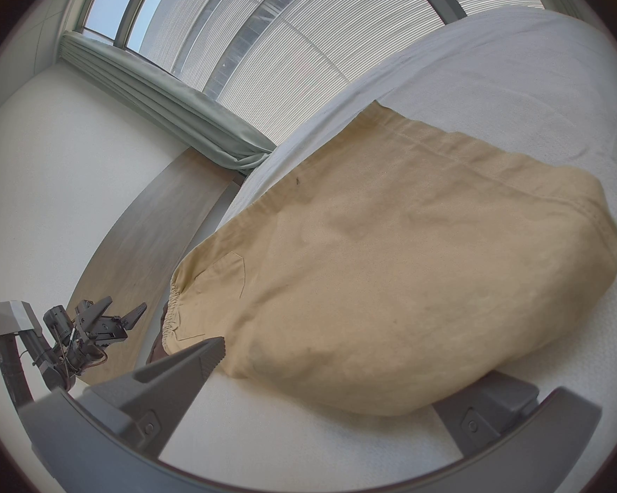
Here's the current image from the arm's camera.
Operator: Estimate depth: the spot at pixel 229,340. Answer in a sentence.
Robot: The spot at pixel 229,340 appears at a camera distance of 0.133 meters.
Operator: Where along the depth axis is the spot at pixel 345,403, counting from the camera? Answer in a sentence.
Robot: From the viewpoint of this photo, the spot at pixel 345,403 is 0.067 meters away.
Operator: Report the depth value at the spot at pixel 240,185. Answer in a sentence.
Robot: The depth of the spot at pixel 240,185 is 1.212 meters.
